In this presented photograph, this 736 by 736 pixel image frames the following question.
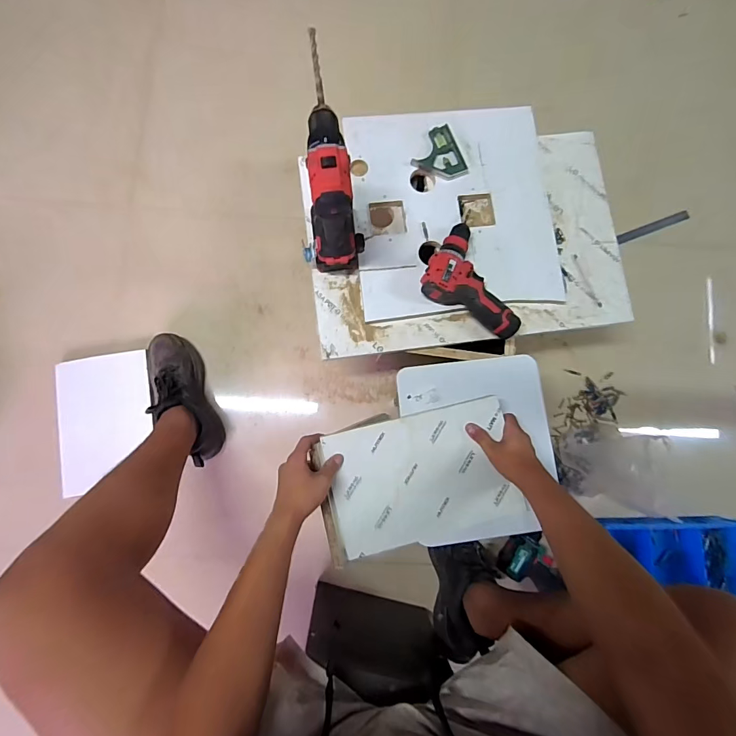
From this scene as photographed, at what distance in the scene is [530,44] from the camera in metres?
1.06

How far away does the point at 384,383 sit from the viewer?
3.079ft

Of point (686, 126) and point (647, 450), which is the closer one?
point (647, 450)

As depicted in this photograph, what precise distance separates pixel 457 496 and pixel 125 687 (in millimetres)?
472

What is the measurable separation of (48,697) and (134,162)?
41.61 inches

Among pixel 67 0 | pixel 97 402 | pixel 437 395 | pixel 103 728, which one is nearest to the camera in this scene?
pixel 103 728

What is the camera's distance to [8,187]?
945mm

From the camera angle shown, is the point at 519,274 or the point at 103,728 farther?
the point at 519,274

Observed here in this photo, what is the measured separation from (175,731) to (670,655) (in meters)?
0.43

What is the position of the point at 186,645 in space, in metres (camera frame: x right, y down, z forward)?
(-0.209, 0.321, 0.462)

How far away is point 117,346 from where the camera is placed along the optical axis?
896 mm

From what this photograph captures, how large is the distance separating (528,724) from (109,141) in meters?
1.37

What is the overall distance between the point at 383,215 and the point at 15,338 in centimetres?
85.9

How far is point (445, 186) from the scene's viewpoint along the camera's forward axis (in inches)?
29.85

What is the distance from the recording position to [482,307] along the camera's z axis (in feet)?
2.29

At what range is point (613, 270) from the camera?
77.2cm

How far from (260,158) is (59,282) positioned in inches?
21.89

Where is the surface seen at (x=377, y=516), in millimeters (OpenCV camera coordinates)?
(15, 237, 637)

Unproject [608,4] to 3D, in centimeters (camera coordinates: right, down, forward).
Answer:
(67.4, -101.7, 112.0)

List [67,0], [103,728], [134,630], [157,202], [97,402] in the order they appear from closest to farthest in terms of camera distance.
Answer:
[103,728] → [134,630] → [97,402] → [157,202] → [67,0]

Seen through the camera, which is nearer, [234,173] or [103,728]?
[103,728]

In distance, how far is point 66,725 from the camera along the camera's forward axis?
367 mm

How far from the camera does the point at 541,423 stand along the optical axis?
0.71 meters
